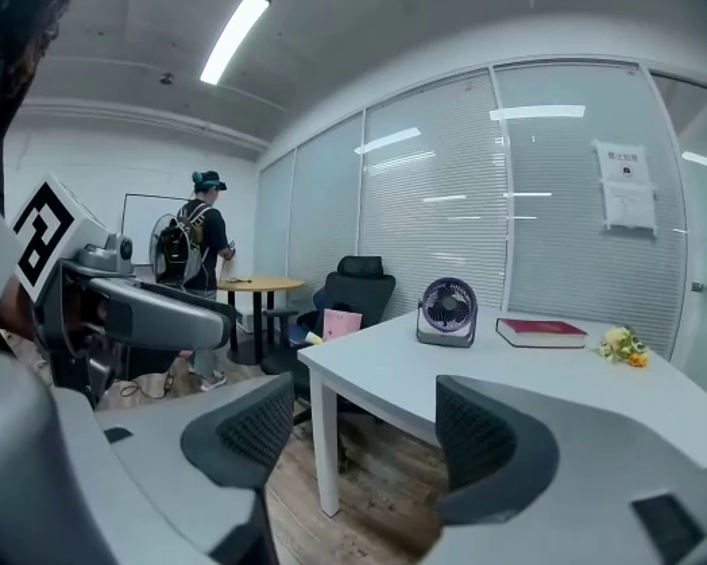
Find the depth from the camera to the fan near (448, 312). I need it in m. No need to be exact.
0.54 meters.
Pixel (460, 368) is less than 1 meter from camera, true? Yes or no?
yes
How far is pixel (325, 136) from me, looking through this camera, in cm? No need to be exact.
Maybe 192 centimeters.
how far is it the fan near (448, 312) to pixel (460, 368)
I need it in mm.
Roughly 169 millimeters in a straight line.
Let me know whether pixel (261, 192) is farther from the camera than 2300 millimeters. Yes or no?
yes
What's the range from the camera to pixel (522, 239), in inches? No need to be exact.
It's about 36 inches away.
